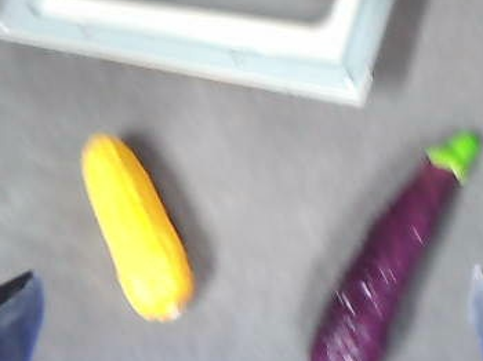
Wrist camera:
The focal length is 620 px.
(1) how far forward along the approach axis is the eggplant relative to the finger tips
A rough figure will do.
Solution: 190 millimeters
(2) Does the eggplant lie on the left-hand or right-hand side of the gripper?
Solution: Right
